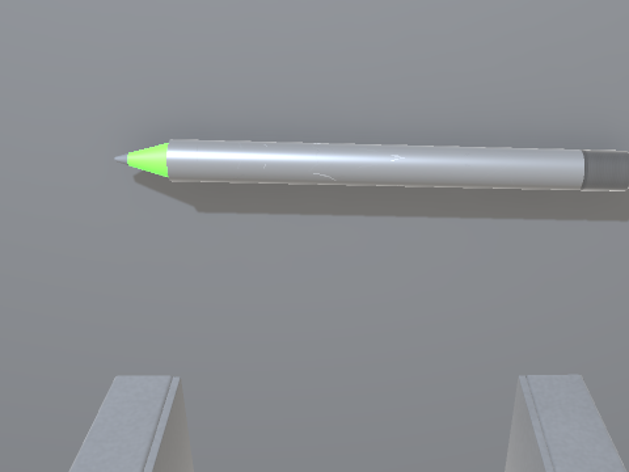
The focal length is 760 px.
[request] I'm trying to aim at the marker — tell me the sideways and up/down shift. Roughly is fine.
[reply] Right: 1 cm and up: 1 cm.
[request] How far away is the surface at (351, 417) from the hand's fingertips? Roughly is fine.
[reply] 14 cm.
[request] How far forward until the jaws are level with the marker? Roughly is fine.
[reply] 9 cm.
